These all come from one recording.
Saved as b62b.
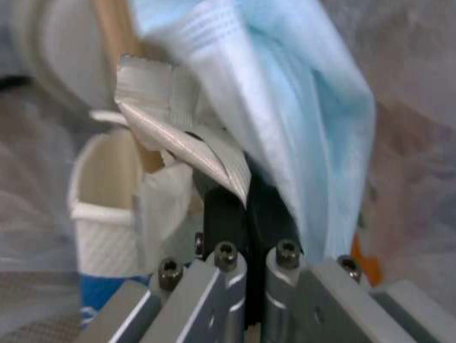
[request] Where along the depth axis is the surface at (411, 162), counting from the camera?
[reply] The depth is 41.8 cm.
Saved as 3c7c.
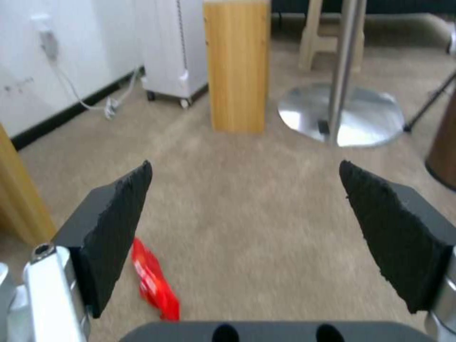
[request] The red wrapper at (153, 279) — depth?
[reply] Roughly 52.3 cm from the viewpoint.
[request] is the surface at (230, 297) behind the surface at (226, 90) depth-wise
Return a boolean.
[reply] false
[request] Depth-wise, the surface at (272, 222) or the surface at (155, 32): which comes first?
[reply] The surface at (272, 222) is closer.
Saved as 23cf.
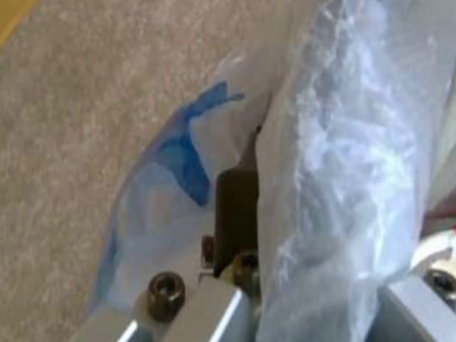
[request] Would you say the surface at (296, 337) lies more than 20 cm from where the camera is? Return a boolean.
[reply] false
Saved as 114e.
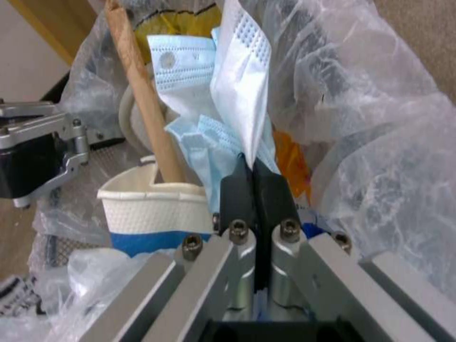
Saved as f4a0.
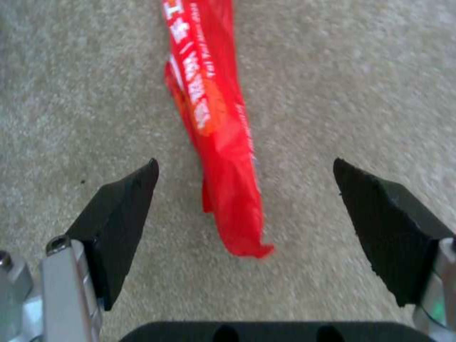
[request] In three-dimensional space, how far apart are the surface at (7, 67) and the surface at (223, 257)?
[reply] Just about 25.3 cm.
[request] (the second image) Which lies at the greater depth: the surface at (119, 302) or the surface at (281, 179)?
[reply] I think the surface at (281, 179).
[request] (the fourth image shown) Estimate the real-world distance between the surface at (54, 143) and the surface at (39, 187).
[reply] About 2.7 cm.
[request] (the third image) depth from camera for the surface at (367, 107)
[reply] The surface at (367, 107) sits about 9.0 cm away.
